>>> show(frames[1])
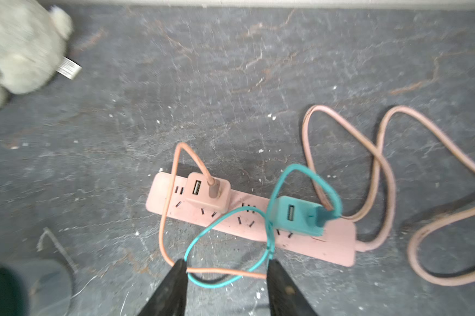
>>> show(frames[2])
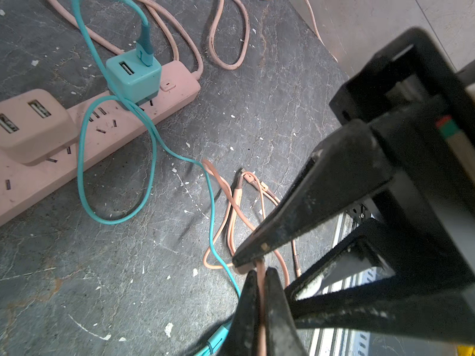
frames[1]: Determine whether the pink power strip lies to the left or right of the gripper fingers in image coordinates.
right
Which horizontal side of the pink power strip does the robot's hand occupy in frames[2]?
right
